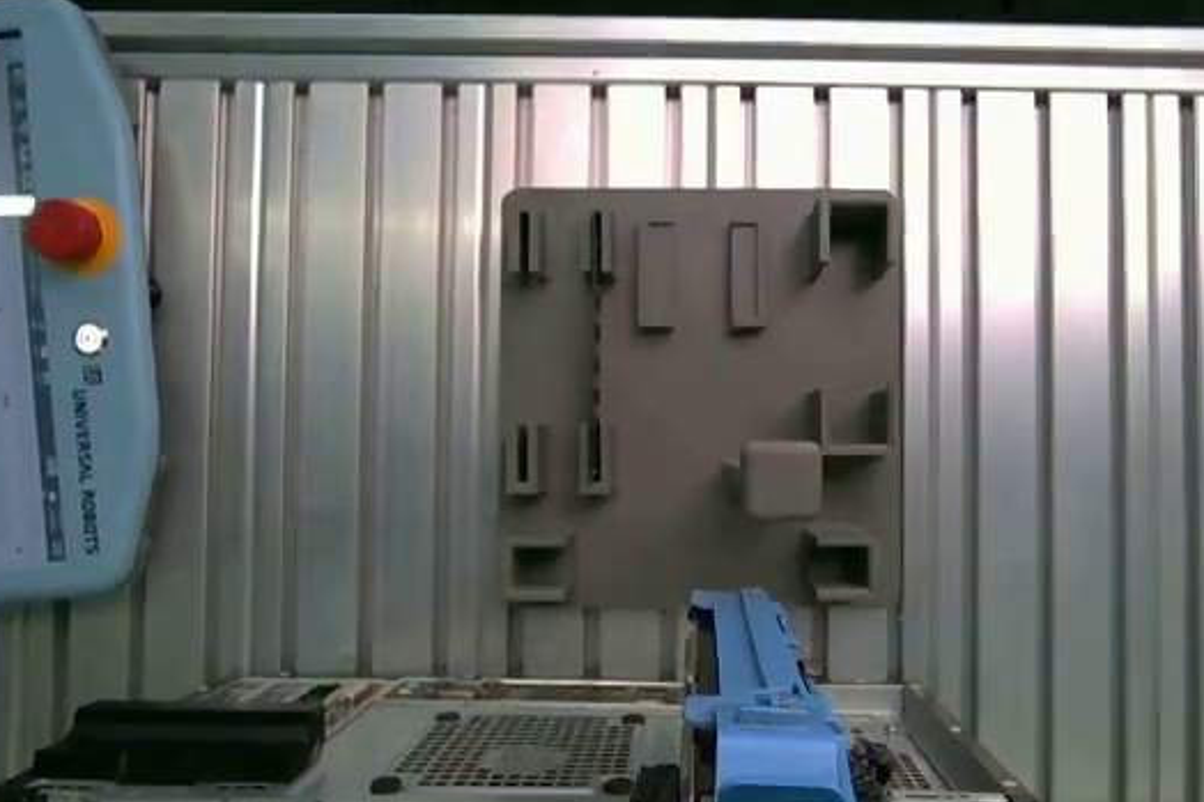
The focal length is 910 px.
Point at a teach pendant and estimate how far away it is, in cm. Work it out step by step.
Pixel: (49, 304)
Edge pixels: (64, 1), (64, 598)
Size in pixels = 598 - 1 = 597 px
Physical size ≈ 29.0 cm
Depth = focal length × physical size / size in pixels = 910 × 29.0 / 597 = 44.2 cm
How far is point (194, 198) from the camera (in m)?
0.476
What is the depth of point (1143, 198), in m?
0.486
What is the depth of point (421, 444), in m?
0.474
